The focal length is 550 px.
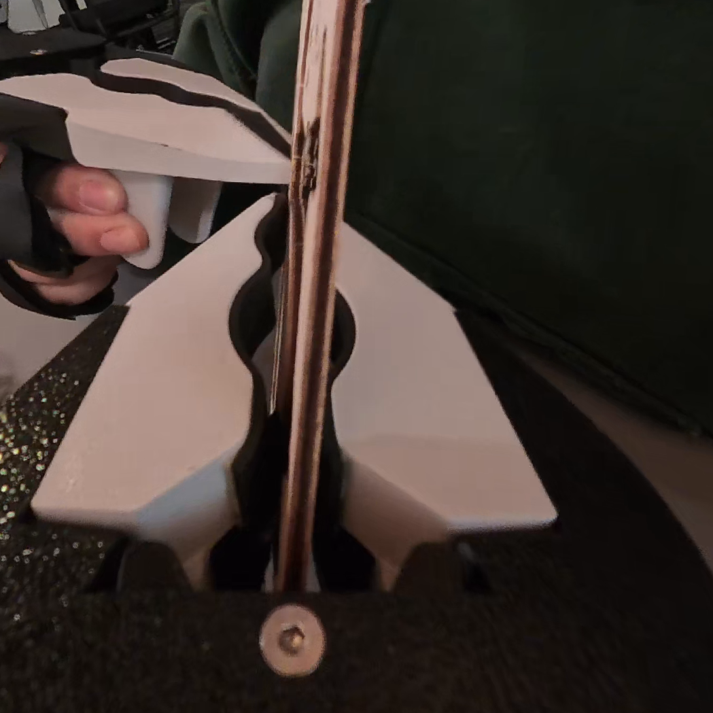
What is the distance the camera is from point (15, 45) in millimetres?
170

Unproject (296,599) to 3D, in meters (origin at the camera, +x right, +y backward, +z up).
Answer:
(-0.007, -0.057, -0.022)

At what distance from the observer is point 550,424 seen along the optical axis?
0.082 meters

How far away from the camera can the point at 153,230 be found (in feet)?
0.525

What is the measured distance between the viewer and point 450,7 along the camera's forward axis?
0.446 ft

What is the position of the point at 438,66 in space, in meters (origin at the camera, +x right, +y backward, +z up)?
(0.022, -0.148, 0.084)

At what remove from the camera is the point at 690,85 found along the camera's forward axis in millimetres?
123

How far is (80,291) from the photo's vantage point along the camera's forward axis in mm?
206

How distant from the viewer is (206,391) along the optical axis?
79 mm

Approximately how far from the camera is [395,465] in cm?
7.4

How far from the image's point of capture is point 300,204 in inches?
3.22
